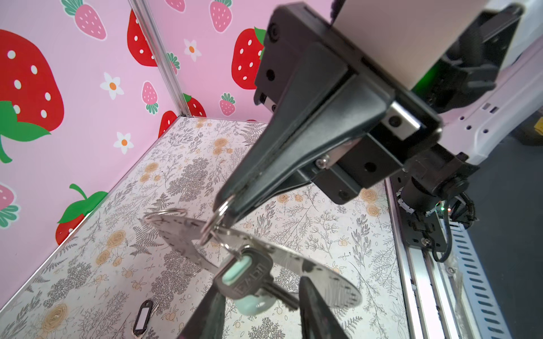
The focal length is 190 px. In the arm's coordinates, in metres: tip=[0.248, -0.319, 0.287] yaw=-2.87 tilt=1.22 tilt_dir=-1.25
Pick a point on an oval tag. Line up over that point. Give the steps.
Oval tag: pixel (143, 318)
Going straight down, the gripper lands at: (261, 287)
Error right in the image ≈ -0.247 m
Error up in the image ≈ 0.034 m (measured in the arm's xy plane; from this camera angle, the point appears below the landing spot)
Image right, in the arm's axes = (cos(yaw), sin(yaw)) = (cos(-2.87), sin(-2.87)) = (-0.963, -0.268)
Image up, in the arm's axes = (-sin(yaw), cos(yaw)) = (0.268, -0.963)
Move = error right × image right + error up × image up = -0.247 × (-0.963, -0.268) + 0.034 × (0.268, -0.963) = (0.247, 0.033) m
New position = tip + move = (0.248, -0.319) + (0.247, 0.033) = (0.495, -0.286) m
Length of the move = √(0.247² + 0.033²) = 0.249 m
Lined up before the move (within 0.02 m)? 0.249 ≥ 0.02, so no
